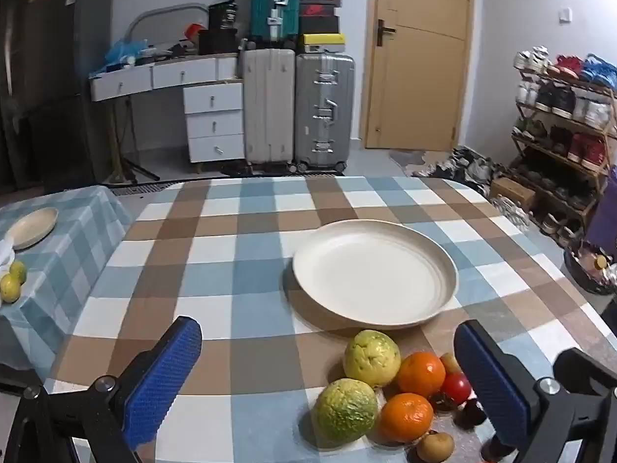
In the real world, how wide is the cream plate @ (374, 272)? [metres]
0.194 metres
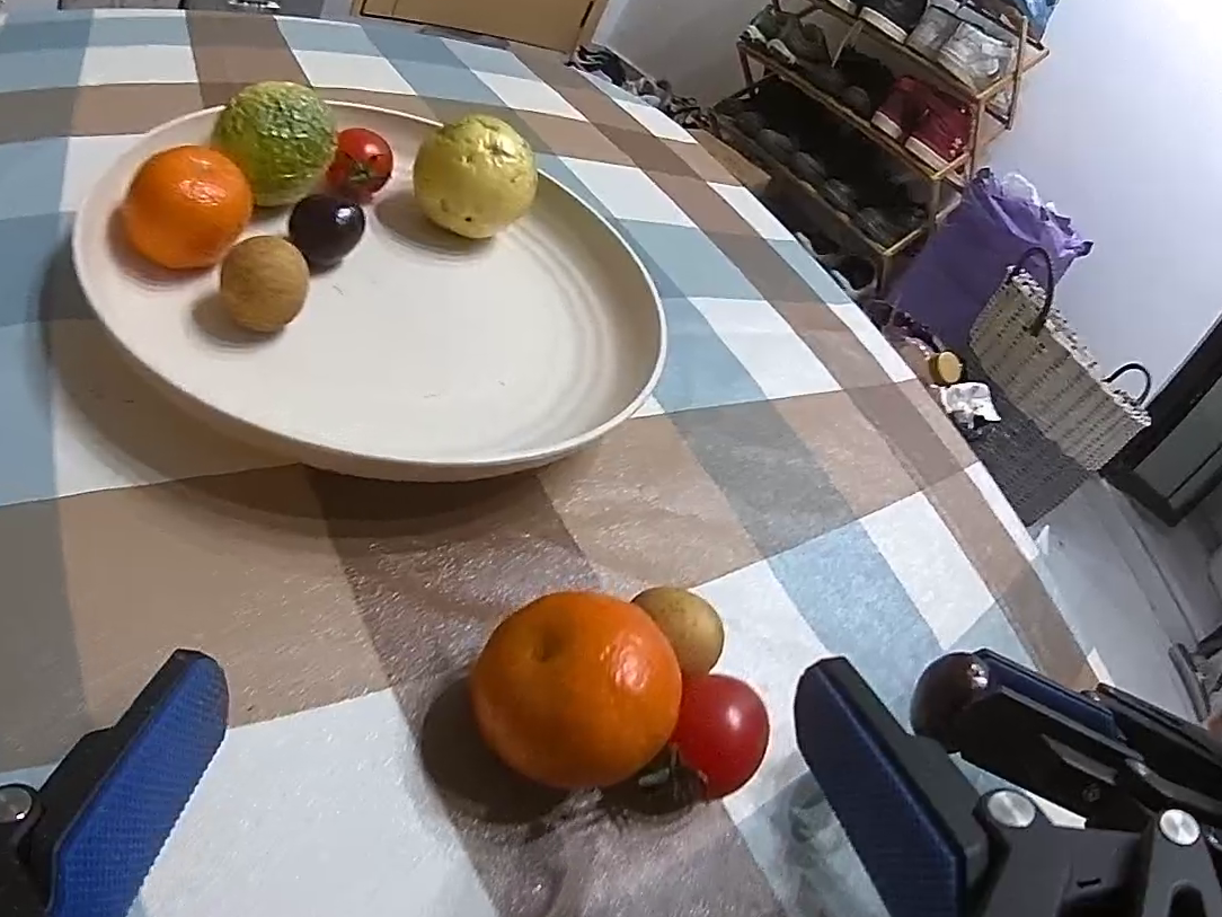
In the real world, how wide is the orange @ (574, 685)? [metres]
0.040 metres
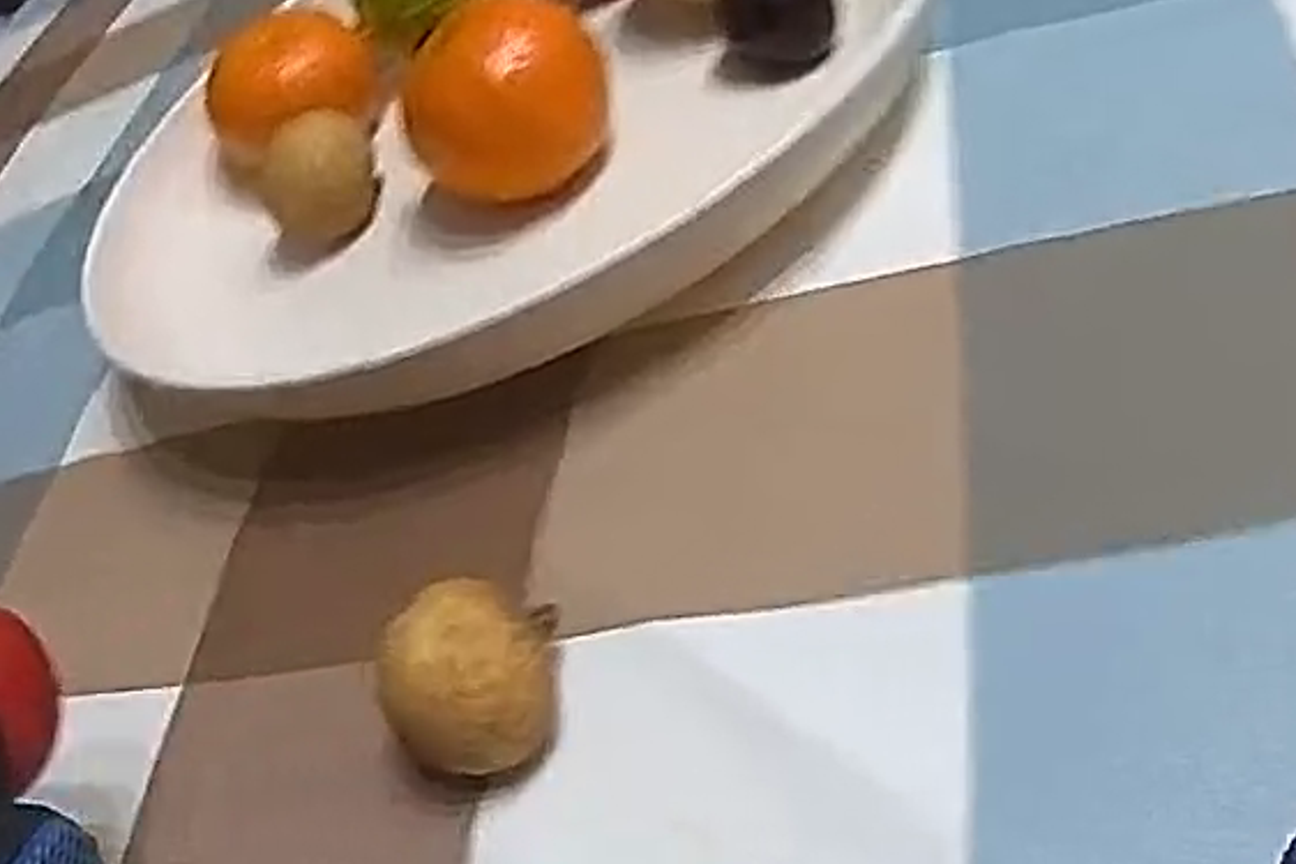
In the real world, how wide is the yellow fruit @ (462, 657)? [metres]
0.023 metres
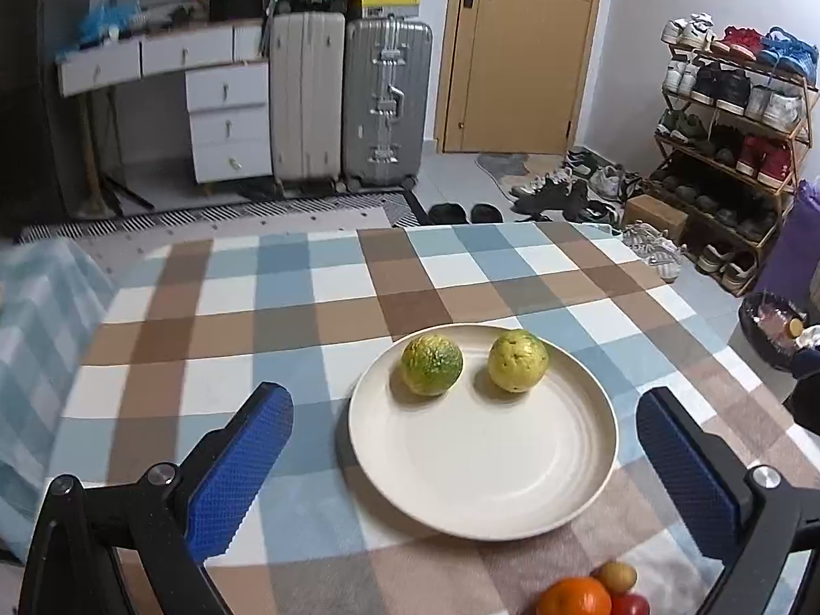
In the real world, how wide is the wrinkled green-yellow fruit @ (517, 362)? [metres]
0.048 metres
